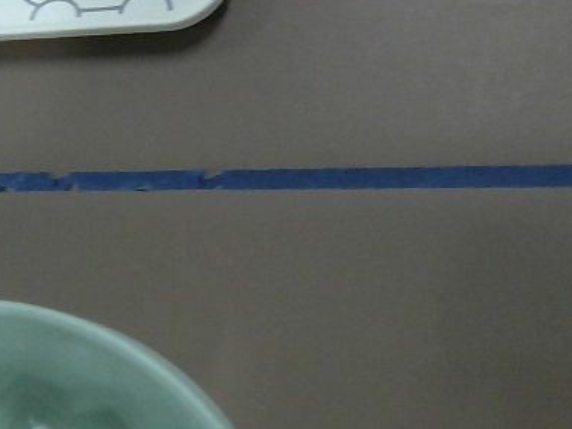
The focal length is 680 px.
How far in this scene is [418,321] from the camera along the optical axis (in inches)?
12.16

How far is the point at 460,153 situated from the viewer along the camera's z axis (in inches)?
12.56

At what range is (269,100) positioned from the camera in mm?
334

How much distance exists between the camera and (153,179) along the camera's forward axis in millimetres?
335

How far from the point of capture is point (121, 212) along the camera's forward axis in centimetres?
33.4

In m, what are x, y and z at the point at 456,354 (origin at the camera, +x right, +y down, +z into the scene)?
(0.074, 0.062, 0.304)

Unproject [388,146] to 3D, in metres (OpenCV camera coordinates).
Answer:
(0.048, -0.032, 0.323)

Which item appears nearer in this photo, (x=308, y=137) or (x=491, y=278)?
(x=491, y=278)

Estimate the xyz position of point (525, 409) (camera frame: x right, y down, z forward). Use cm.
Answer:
(10.2, 8.3, 29.7)

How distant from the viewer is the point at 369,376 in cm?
30.7

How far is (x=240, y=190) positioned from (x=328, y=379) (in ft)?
0.322

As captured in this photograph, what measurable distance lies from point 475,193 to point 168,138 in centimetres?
14.8

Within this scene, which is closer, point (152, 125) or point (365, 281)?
point (365, 281)

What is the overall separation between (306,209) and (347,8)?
10.1 centimetres

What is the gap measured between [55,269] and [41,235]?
1.9cm

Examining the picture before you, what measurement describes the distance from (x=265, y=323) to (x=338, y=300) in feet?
0.117

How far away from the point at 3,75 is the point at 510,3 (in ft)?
0.845

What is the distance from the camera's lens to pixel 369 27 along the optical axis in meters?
0.335

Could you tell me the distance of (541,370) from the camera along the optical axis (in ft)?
0.981

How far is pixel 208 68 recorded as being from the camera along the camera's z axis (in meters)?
0.341

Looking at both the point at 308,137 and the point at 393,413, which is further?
the point at 308,137
